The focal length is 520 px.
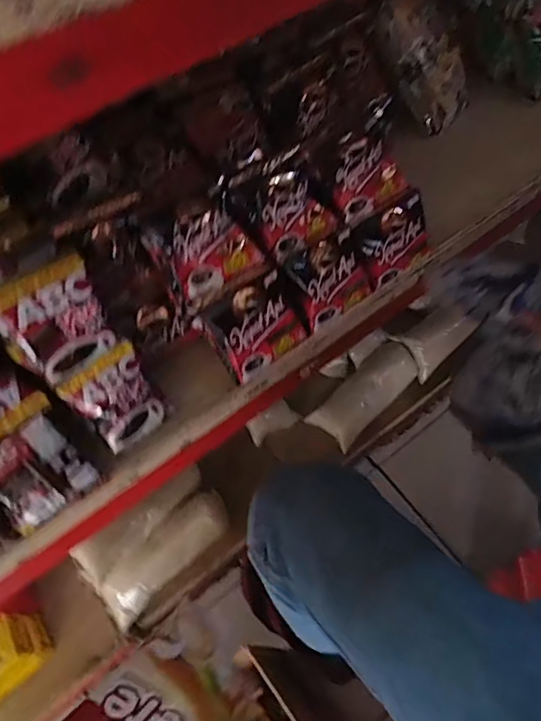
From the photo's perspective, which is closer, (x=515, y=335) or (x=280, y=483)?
(x=515, y=335)

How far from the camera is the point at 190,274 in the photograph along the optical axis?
1.651 ft

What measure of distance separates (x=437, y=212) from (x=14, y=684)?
3.064 ft

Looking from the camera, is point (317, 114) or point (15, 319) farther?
point (317, 114)

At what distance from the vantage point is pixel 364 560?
43.2cm

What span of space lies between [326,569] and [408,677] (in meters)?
0.10

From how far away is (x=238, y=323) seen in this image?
51.6 centimetres

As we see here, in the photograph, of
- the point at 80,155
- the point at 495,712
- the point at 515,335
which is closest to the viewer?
the point at 495,712

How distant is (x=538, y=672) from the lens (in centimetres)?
37.4

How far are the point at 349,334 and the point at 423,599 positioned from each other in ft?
0.95

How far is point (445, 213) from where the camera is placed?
0.73 metres

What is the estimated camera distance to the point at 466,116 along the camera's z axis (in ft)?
2.17

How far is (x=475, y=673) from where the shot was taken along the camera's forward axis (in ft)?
1.25

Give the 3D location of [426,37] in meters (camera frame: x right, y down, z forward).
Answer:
(0.196, -0.407, 0.611)

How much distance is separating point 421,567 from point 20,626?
2.261ft

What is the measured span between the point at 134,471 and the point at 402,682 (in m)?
0.30

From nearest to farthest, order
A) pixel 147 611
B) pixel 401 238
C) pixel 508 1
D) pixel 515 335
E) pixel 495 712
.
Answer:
pixel 495 712, pixel 515 335, pixel 401 238, pixel 508 1, pixel 147 611

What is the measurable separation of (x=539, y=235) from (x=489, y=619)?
2.939 feet

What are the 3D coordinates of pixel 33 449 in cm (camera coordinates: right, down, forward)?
(-20.1, 7.5, 48.8)

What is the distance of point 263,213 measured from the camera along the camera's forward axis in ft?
1.72

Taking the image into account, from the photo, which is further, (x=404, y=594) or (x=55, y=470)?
(x=55, y=470)

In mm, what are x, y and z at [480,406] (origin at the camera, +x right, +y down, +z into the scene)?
(207, 44, 488)

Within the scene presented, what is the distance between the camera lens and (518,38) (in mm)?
640
